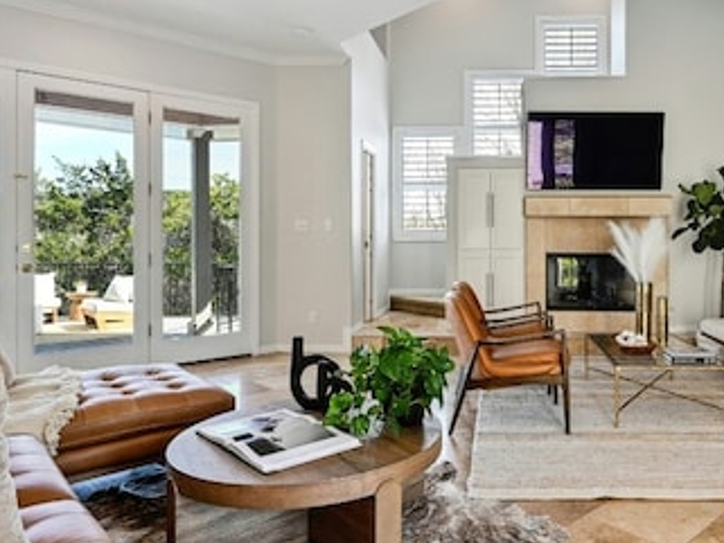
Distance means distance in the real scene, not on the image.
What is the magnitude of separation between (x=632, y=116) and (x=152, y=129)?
4.37 m

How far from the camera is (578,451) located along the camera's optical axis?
2884 mm

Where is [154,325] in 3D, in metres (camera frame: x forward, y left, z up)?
(5.25, 1.57, -0.41)

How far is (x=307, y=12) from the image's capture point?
444 cm

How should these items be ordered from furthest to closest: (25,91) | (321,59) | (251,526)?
1. (321,59)
2. (25,91)
3. (251,526)

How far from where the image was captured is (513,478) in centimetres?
264

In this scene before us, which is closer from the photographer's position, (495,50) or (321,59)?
(321,59)

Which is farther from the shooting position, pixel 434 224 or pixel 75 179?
pixel 434 224

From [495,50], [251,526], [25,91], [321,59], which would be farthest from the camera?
[495,50]

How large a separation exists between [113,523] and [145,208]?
3069 mm

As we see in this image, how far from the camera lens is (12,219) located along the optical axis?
467 centimetres

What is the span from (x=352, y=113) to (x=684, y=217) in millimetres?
3442

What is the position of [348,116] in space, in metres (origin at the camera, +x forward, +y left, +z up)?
(5.55, 0.07, 1.45)

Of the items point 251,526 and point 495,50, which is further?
point 495,50

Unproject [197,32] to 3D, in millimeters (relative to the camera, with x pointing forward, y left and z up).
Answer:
(5106, 1269, 1961)

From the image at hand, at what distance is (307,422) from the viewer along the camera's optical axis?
2.24 meters

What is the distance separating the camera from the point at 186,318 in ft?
17.7

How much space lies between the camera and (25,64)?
462 cm

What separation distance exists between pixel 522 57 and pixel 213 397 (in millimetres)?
5973

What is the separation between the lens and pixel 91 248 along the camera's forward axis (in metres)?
5.00

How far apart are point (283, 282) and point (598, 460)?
3.60m

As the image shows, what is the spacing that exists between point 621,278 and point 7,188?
5.24 meters

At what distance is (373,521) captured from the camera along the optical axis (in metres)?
1.91
